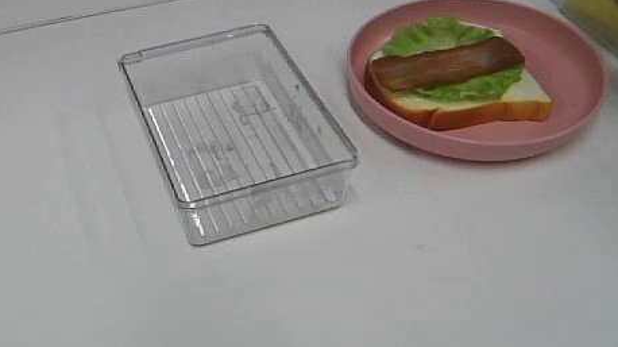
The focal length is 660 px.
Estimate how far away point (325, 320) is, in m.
0.430
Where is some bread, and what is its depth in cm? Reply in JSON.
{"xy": [525, 101], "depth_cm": 53.6}
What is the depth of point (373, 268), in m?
0.458
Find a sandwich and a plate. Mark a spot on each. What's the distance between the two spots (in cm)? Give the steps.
Sandwich: pixel (444, 73), depth ≈ 55.0 cm
Plate: pixel (562, 57), depth ≈ 58.5 cm
Offset across the image ≈ 11.5 cm
Depth offset = 58.5 - 55.0 = 3.5 cm
Straight-line distance = sqrt(offset across the image^2 + depth offset^2) = sqrt(11.5^2 + 3.5^2) = 12.0 cm
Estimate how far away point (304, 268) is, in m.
0.460
